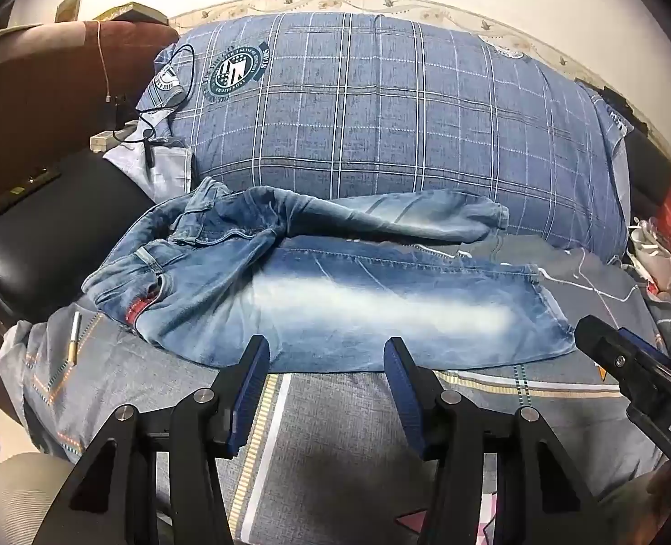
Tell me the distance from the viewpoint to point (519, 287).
0.313 m

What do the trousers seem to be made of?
Denim

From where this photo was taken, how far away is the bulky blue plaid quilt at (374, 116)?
0.456 m

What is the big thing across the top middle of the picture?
A bulky plaid bundle of bedding

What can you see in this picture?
A pair of faded blue jeans lies folded on a grey bed cover in front of a bulky blue plaid bundle, with black gripper fingers in the foreground.

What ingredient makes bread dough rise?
Yeast

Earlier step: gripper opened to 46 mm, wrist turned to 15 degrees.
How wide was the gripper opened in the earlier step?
46 mm

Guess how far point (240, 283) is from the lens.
0.283 m

